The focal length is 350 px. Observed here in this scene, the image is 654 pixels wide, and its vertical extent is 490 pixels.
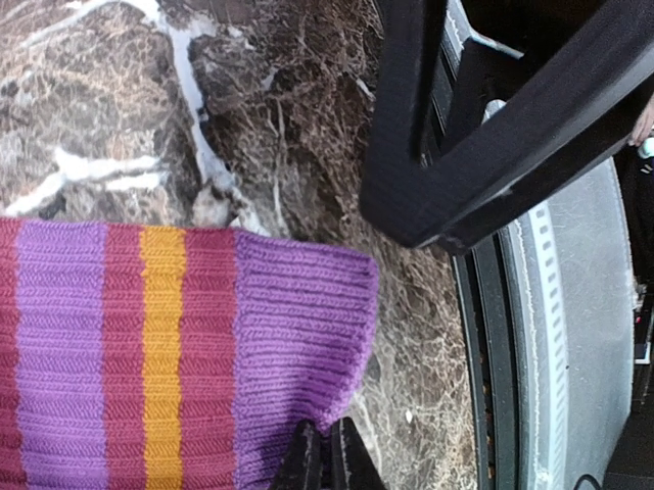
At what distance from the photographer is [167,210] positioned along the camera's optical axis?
0.289ft

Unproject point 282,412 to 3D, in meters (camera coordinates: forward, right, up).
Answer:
(0.088, -0.010, -0.046)

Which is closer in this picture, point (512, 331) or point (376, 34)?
point (376, 34)

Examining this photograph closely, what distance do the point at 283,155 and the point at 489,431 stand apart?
17.5 cm

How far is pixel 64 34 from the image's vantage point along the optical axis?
73 mm

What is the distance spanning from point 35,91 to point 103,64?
0.073 ft

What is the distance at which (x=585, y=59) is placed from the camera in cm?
3.7

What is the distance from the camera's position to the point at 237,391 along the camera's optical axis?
85 mm

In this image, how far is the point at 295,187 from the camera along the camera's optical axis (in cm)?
11.0

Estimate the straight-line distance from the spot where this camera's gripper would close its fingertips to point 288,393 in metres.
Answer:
0.018

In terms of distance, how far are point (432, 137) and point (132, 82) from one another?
127 mm

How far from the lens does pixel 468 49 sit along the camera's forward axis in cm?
10.2

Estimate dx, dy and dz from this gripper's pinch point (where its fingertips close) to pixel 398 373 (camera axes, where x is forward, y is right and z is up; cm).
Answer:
(3.1, 2.7, 0.7)

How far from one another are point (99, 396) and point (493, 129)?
9.8cm

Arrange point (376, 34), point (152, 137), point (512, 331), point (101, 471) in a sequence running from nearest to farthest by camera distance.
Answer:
point (101, 471) < point (152, 137) < point (376, 34) < point (512, 331)

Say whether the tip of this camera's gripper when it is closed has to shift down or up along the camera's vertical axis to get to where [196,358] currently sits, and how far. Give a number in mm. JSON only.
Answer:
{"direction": "up", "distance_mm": 26}

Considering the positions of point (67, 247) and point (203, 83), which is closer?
point (67, 247)

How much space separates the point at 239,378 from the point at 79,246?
2.05 inches

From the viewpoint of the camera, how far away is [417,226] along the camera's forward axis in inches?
2.40

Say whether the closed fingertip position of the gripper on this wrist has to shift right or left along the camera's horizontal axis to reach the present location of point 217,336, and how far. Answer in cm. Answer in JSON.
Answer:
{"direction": "left", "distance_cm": 2.8}

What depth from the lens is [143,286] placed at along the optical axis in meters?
0.077

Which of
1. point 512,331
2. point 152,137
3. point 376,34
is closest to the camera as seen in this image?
point 152,137

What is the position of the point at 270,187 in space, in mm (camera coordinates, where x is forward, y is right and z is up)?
(105, -15, 18)

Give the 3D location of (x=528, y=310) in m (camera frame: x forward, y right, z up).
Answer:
(0.177, 0.122, -0.038)

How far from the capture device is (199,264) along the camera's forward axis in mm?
86

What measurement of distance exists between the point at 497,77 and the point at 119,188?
121mm

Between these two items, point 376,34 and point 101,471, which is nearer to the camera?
point 101,471
